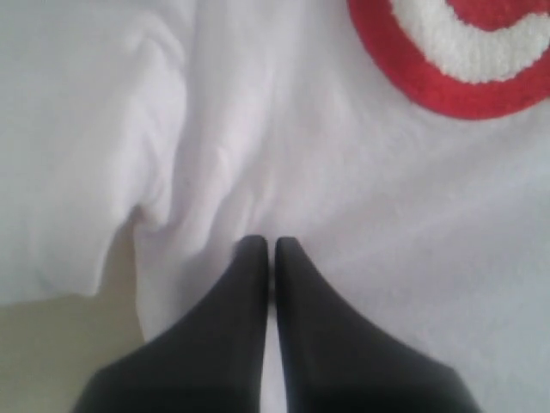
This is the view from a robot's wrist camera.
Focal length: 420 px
What's the camera depth reading for the spot at pixel [357, 159]? (Unit: cm) A rough figure will do.

14cm

Measure the straight-line distance from the spot at pixel [94, 342] to the spot at pixel [497, 319]. (Unit: cm) A rough figure will do.

13cm

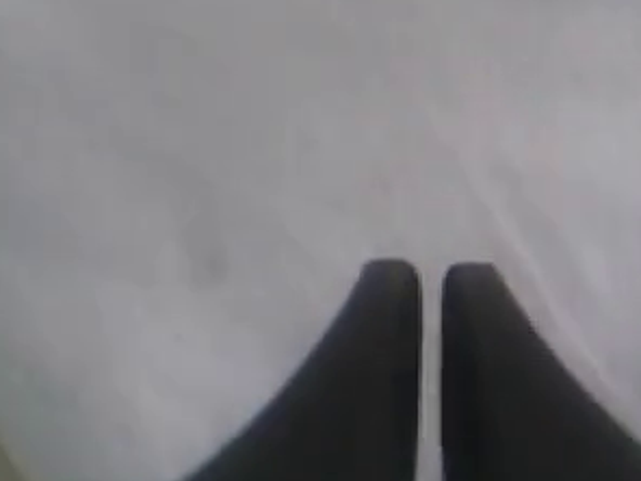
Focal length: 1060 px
What's the camera depth reading for the spot at pixel [616, 135]? (Unit: cm) A rough figure will do.

22cm

Measure the straight-line distance from the spot at pixel [87, 87] to the spot at pixel [81, 479]. (Unit: cm) A rough figure will do.

6cm

